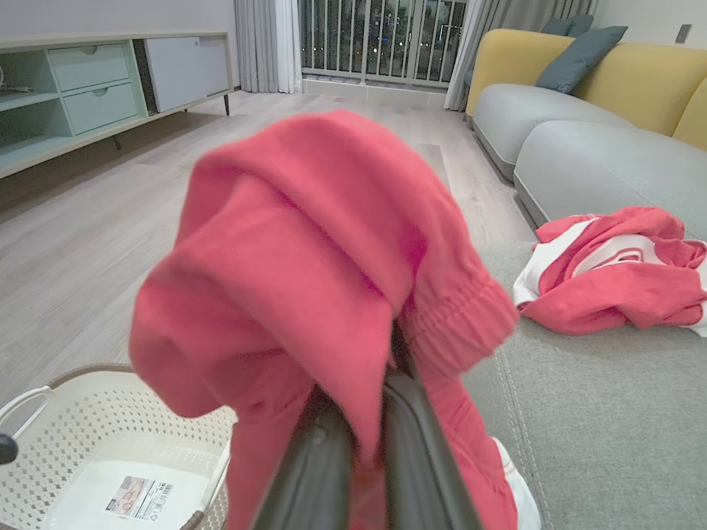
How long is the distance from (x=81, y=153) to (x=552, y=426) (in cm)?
229.2

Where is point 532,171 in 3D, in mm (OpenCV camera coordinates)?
(705, -365, 1422)

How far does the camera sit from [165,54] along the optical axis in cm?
183.8

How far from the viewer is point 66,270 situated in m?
1.030

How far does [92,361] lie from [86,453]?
240mm

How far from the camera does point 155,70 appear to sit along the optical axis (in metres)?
1.776

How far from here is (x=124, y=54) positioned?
157.7 cm

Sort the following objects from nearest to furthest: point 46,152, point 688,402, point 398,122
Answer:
point 688,402, point 46,152, point 398,122

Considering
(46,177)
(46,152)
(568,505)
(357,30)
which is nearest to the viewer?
(568,505)

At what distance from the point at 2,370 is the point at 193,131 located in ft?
6.223

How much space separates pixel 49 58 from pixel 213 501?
154.7 centimetres

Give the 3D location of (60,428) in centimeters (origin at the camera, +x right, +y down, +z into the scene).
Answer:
(-42.9, 23.9, 53.8)

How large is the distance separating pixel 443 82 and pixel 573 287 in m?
4.142

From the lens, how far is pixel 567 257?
366mm

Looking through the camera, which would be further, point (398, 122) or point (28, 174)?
point (398, 122)

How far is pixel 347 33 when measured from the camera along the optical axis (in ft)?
12.317

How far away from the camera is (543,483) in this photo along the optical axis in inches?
9.92

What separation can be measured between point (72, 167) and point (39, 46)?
61.9 cm

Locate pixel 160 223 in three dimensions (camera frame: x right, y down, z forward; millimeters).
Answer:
(-664, -142, 1283)

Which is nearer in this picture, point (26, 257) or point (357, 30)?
point (26, 257)

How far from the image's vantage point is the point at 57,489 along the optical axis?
533mm

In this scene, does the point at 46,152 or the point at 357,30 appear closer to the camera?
the point at 46,152

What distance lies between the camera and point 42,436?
1.681 ft
